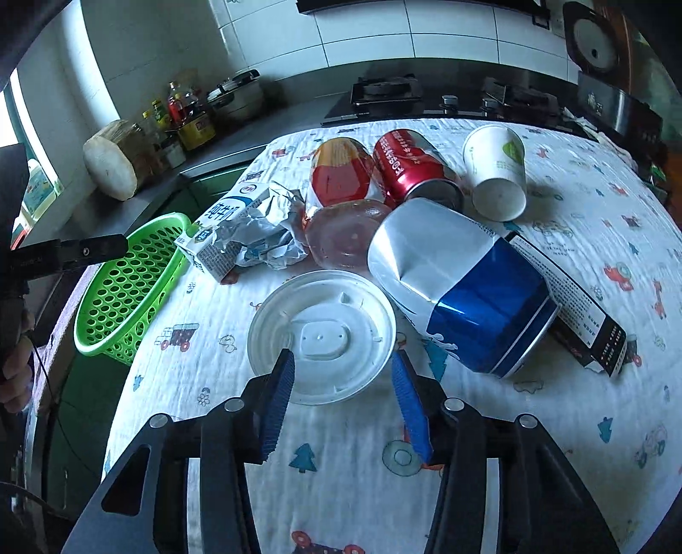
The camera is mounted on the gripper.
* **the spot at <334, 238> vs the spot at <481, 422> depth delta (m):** 0.107
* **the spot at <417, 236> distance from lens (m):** 0.138
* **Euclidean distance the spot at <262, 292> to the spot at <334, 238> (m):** 0.083
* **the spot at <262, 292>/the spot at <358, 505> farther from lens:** spot at <262, 292>
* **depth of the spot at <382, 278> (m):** 0.152
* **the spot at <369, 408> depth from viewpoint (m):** 0.141
